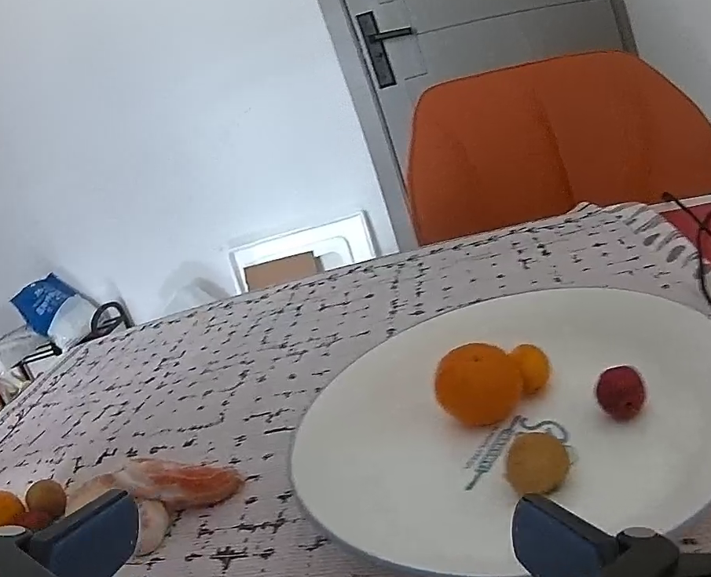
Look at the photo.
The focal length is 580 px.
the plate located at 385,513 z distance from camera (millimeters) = 230
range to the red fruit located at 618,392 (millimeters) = 238
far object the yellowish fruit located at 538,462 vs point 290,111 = point 290,111
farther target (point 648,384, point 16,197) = point 16,197
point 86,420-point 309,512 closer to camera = point 309,512
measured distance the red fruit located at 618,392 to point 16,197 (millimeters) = 2193
